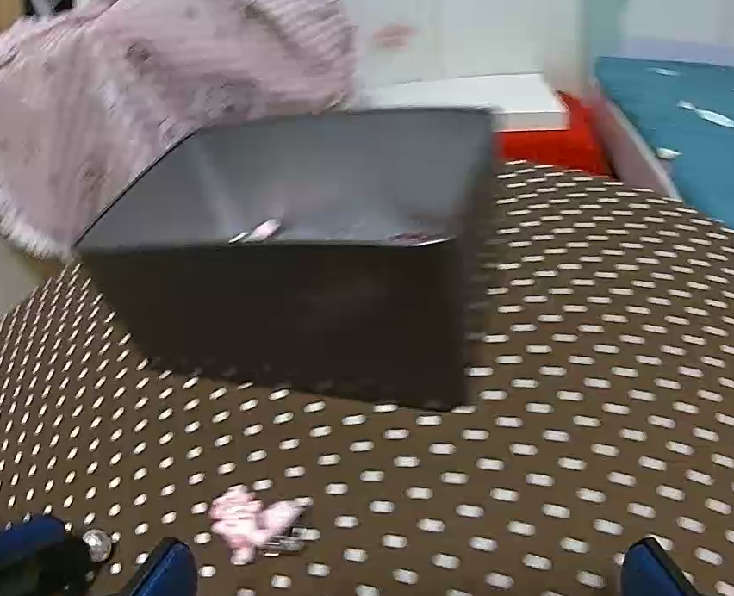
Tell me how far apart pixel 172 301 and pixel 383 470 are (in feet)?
0.305

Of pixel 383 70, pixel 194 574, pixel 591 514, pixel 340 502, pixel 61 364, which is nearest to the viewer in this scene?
pixel 194 574

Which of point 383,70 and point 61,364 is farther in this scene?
point 383,70

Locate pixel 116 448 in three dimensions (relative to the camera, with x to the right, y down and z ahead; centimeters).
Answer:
(-10.2, 5.6, 19.1)

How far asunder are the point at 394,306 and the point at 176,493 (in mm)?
102

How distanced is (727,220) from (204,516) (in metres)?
0.809

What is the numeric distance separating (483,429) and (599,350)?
5.6 cm

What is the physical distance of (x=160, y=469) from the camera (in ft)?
0.589

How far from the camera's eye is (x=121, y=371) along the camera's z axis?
0.744 ft

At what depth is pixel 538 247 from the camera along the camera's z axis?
0.232 m

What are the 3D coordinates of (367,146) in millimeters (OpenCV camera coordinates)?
(0, -64, 219)

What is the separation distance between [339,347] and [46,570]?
122mm

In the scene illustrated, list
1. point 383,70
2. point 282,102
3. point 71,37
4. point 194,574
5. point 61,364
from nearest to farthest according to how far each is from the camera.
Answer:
1. point 194,574
2. point 61,364
3. point 71,37
4. point 282,102
5. point 383,70

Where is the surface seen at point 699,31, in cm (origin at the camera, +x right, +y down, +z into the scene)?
(86.4, -78.2, 111.8)

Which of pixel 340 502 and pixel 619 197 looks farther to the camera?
pixel 619 197

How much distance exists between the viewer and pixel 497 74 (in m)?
1.340

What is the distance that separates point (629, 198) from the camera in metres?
0.250

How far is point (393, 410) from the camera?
18.0 cm

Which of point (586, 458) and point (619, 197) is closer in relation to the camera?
point (586, 458)

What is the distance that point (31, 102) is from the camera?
2.225 ft

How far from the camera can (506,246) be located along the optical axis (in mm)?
237

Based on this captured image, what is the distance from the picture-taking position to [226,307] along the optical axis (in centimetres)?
17.2

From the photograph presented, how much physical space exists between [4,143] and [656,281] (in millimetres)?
957
